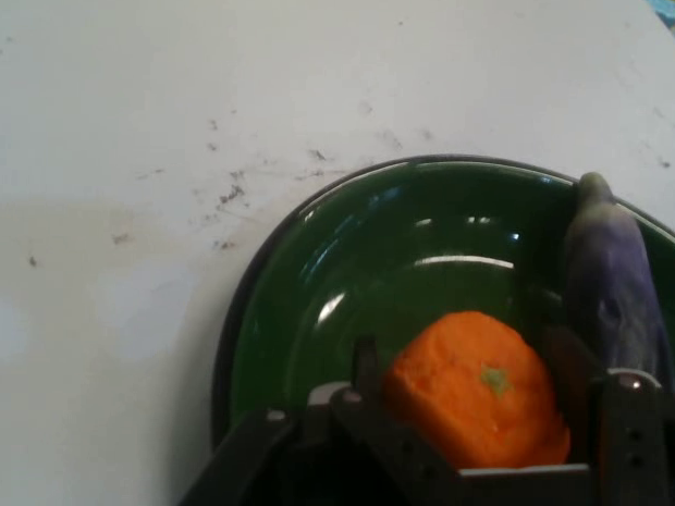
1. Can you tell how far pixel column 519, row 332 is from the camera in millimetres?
264 mm.
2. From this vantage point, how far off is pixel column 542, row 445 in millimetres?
178 mm.
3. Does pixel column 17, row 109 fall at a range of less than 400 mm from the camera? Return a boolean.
True
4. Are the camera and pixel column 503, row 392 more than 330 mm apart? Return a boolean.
False
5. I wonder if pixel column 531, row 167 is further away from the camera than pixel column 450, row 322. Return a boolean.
True
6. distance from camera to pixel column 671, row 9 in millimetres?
1003 mm.
